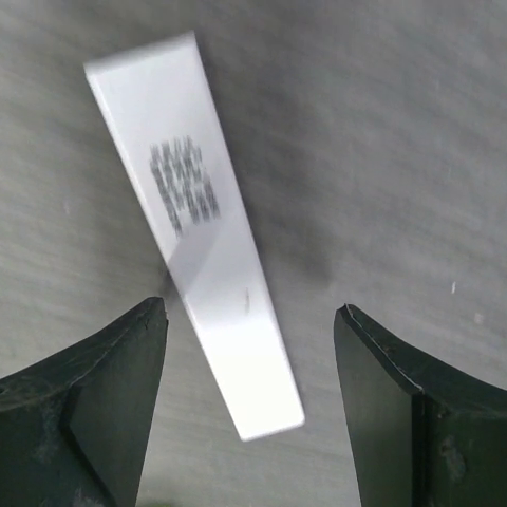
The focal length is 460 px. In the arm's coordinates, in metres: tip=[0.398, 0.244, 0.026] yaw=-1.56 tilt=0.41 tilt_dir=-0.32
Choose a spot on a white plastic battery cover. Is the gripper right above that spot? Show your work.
White plastic battery cover: at (148, 81)
Where the gripper would land: (245, 292)
Gap right in the image: about -0.025 m
Gap up in the image: about 0.069 m
Image right, in the arm's axes = (cos(yaw), sin(yaw)) = (cos(-1.56), sin(-1.56)) = (0.011, -1.000)
Image up, in the arm's axes = (-sin(yaw), cos(yaw)) = (1.000, 0.011)
Move = gap right * image right + gap up * image up = -0.025 * (0.011, -1.000) + 0.069 * (1.000, 0.011) = (0.069, 0.026) m
Target = tip + move = (0.398, 0.244) + (0.069, 0.026) = (0.467, 0.270) m
Distance to move = sqrt(0.069^2 + 0.026^2) = 0.074 m
Lined up (within 0.02 m)? 0.074 >= 0.02, so no
